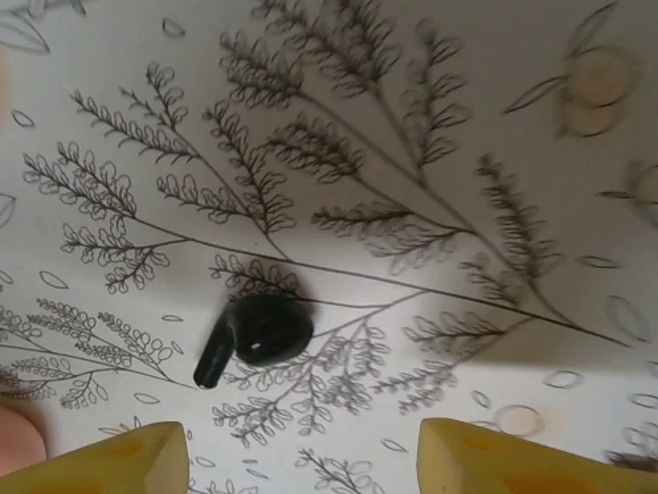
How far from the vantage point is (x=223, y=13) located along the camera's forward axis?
8.4 centimetres

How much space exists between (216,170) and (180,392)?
0.059 meters

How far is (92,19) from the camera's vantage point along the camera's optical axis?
0.287ft

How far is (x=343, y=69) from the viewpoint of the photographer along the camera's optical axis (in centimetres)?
8.5

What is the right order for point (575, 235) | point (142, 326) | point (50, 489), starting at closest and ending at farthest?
point (50, 489) → point (575, 235) → point (142, 326)

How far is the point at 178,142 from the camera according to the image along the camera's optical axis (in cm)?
9.5

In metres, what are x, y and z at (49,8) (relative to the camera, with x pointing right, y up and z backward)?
(-0.049, 0.042, -0.088)

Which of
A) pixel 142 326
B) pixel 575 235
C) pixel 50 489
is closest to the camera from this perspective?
pixel 50 489

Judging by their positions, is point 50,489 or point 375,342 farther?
point 375,342

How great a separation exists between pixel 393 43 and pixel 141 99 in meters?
0.046

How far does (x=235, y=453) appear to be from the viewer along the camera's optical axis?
13.0cm

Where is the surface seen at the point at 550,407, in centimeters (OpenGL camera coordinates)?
(4.5, -3.3, -10.8)

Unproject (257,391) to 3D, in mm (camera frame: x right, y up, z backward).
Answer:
(-17, -34, -119)

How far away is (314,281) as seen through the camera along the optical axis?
0.104 meters

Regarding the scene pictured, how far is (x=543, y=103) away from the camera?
0.083m

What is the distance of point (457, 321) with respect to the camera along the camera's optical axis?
0.337ft

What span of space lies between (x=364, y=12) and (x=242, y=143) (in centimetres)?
3.0

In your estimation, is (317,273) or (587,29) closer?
(587,29)

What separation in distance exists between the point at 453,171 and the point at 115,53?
63mm

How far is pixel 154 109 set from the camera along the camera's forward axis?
93 millimetres

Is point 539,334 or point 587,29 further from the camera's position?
point 539,334

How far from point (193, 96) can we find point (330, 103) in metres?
0.025

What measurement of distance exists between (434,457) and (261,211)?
5.3 centimetres
